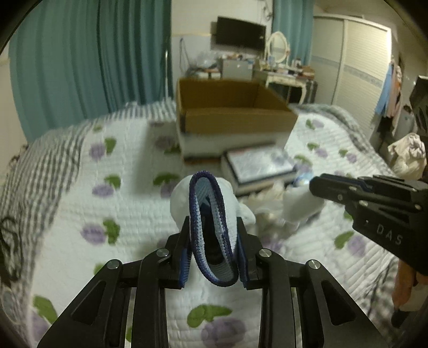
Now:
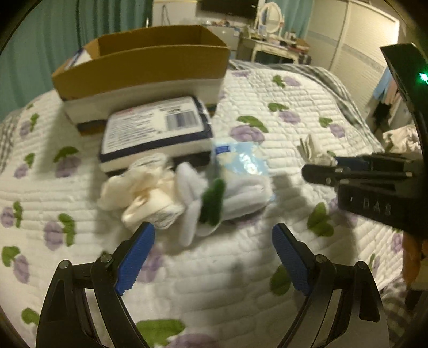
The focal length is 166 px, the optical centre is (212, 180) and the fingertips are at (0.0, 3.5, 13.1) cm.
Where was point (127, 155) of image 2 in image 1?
[256, 181]
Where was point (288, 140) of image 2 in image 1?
[324, 169]
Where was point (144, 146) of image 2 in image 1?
[267, 175]
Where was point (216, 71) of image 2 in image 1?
[289, 128]
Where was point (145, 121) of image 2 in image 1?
[260, 160]
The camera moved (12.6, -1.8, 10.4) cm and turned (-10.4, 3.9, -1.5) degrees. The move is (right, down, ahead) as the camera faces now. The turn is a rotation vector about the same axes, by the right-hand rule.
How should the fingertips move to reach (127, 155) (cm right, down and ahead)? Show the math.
Match in image 1: (256, 181)
Lens distortion: too large to triangulate
Estimated depth ≈ 13.1 cm
Right of the camera ≈ -7.5 cm
Down from the camera ≈ -2.2 cm
Offset = (right, down, depth) - fingertips = (-7.5, -2.2, 13.1) - (0.0, 3.5, 13.1) = (-7.5, -5.7, 0.0) cm
Is that point where the fingertips would close? no
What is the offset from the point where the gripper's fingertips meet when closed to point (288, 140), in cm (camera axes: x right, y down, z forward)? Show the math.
Match in image 1: (324, 169)
Lens distortion: too large to triangulate
Estimated depth ≈ 22.6 cm
Right of the camera ≈ 11.5 cm
Down from the camera ≈ -6.0 cm
Offset = (right, down, depth) - fingertips = (11.5, -6.0, 22.6) - (0.0, 3.5, 13.1) = (11.5, -9.5, 9.5) cm
Is that point where the fingertips would close? no
